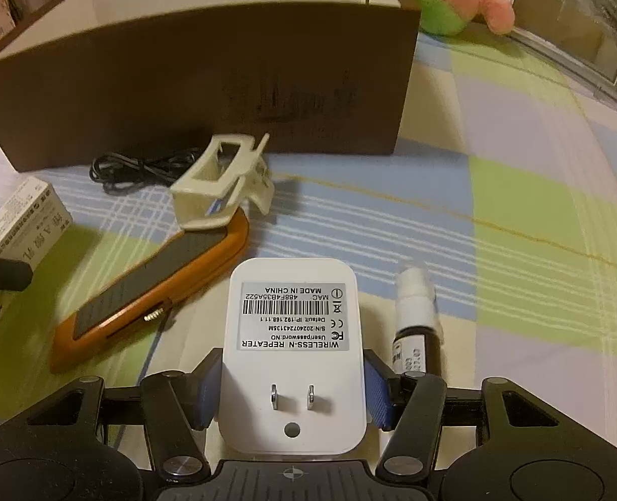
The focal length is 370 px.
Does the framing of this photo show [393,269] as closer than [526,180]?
Yes

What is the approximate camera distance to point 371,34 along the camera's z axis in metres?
0.20

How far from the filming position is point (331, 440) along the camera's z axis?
116 mm

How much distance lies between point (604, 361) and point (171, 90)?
1.099 ft

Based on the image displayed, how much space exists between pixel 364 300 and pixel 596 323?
16.4cm

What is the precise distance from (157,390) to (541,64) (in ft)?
1.85

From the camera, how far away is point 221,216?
0.20 meters

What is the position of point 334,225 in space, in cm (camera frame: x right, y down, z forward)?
(1.7, -1.6, 23.8)

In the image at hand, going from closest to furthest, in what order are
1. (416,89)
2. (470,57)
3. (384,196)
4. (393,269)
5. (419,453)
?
(419,453)
(393,269)
(384,196)
(416,89)
(470,57)

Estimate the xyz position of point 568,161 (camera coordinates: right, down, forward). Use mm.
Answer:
(245, -86, 286)

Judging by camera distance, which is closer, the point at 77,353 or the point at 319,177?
the point at 77,353

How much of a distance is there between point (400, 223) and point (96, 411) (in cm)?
20.9

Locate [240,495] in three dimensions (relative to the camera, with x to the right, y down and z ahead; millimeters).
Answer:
(-10, 38, 49)

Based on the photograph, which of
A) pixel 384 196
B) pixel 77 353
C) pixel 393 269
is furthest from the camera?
pixel 384 196

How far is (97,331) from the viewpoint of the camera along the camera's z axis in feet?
0.58

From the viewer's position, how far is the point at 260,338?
0.437 ft

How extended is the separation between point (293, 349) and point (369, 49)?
177mm

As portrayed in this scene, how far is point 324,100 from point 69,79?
0.18 meters

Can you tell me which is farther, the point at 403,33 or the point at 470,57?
the point at 470,57

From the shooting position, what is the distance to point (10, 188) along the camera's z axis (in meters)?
0.26

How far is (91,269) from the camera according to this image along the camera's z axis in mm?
218

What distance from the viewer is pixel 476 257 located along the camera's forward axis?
0.22 m

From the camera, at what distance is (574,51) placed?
0.37 metres
